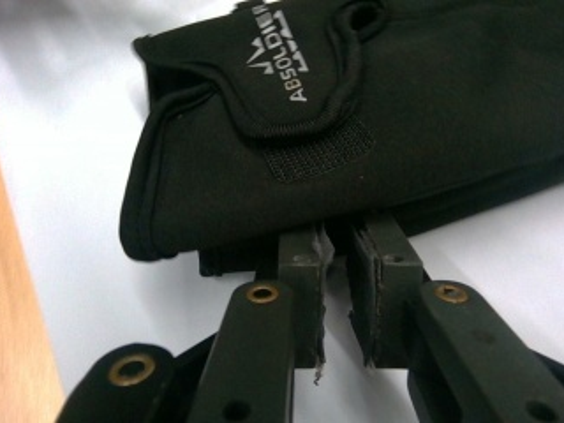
front-most of the black glove located at x=457, y=115, point x=392, y=316: Point x=392, y=316.
front-most of point x=383, y=295, point x=192, y=323: Point x=383, y=295.
front-most of point x=376, y=32, point x=312, y=231: Point x=312, y=231.
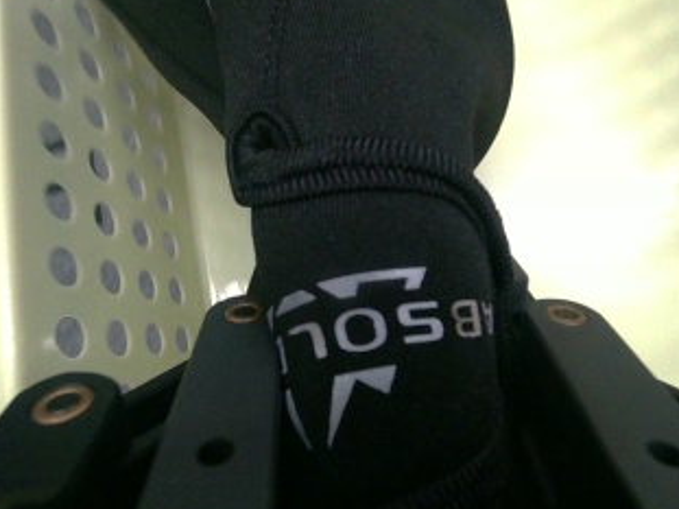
front-most of point x=300, y=479, point x=551, y=289: Point x=300, y=479.
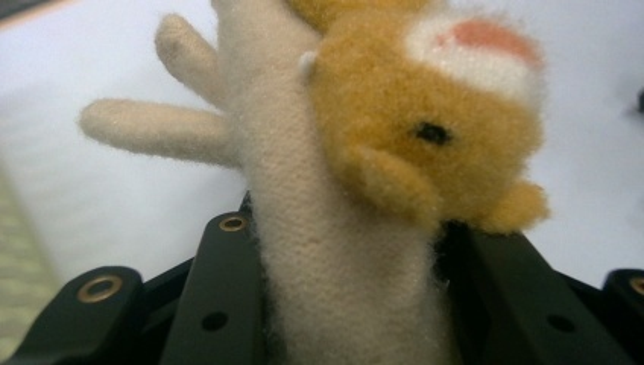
front-most of the glove located at x=342, y=251, point x=553, y=87: The glove located at x=342, y=251.
